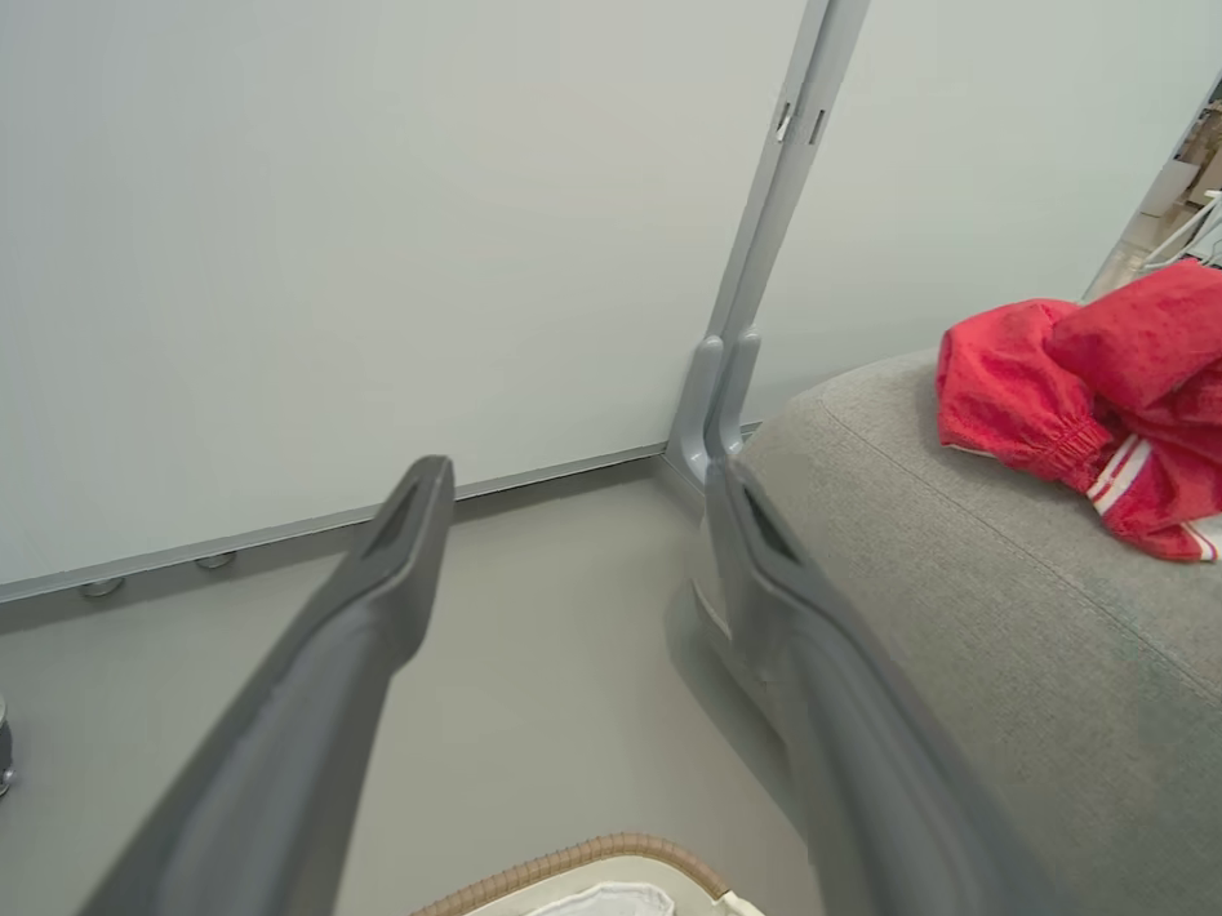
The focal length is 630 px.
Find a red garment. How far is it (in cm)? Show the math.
Pixel: (1154, 395)
Endpoints: (1081, 492), (1202, 266)
Size in the image = √((1202 - 1081)² + (492 - 266)²) = 256 px
Physical size ≈ 14.8 cm
Depth = focal length × physical size / size in the image = 630 × 14.8 / 256 = 36.4 cm
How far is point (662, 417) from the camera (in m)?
0.832
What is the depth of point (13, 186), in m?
0.372
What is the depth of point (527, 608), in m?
0.689
